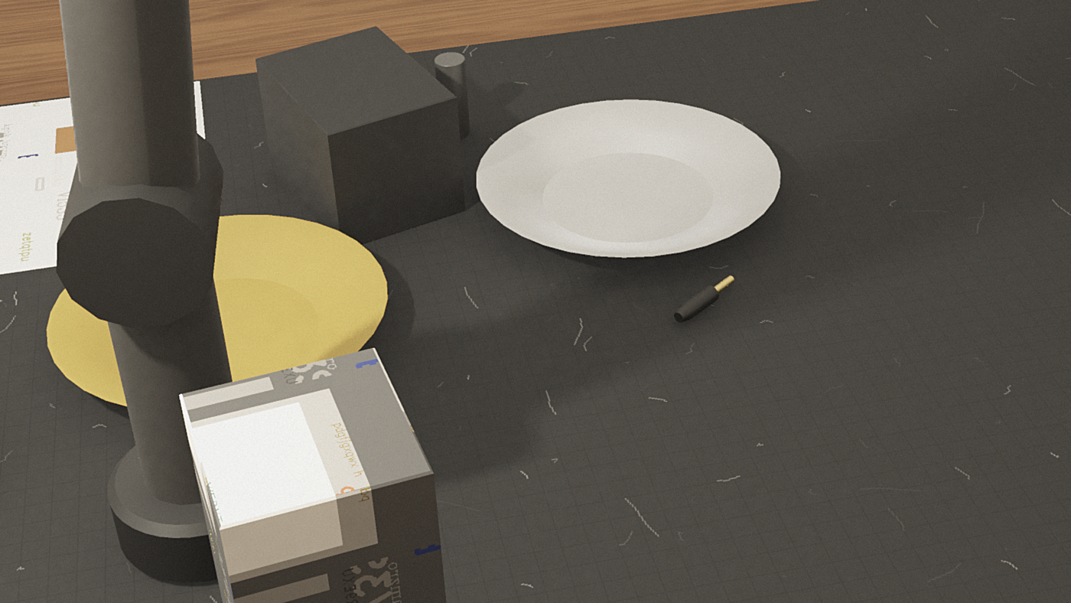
(1) need distance the box near (362, 135) to the plate near (628, 178)
Reply in plain English.
Solution: Best guess: 174 mm.
(2) Now find how far point (215, 578) is from the plug near (701, 301). Reply in plain English.
Solution: That's roughly 305 mm.
(3) From this vantage point, how far off is the plate near (628, 178)? Reply in plain English.
Solution: The depth is 1009 mm.
(4) Judging from the image, how far is point (1031, 70) from point (241, 398)? Reply in plain English.
Solution: roughly 721 mm
(5) What's the range from the camera to the box near (362, 135)? Reply in plain English.
Solution: The camera is 929 mm from the box near (362, 135).
